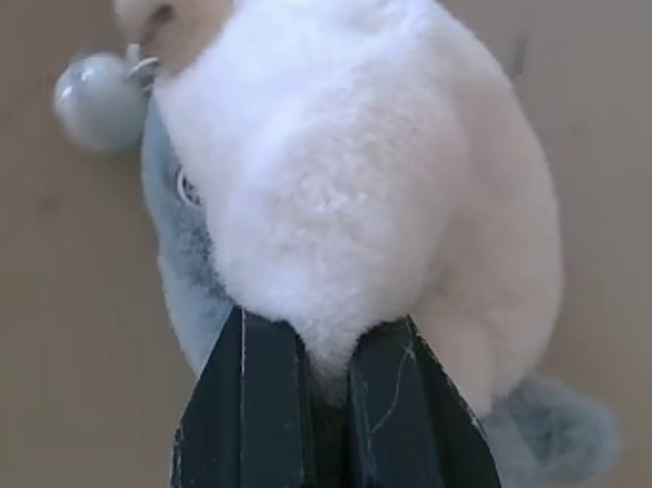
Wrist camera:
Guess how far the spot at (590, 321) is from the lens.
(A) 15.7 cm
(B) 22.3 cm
A
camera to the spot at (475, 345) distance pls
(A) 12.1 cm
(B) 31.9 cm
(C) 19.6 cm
A
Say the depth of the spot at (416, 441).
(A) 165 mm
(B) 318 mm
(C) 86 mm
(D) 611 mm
C
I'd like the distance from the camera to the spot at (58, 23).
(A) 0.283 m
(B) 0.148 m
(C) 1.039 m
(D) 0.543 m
B
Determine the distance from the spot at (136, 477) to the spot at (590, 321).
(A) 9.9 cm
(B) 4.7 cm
A
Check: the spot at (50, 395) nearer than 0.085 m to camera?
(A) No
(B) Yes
A
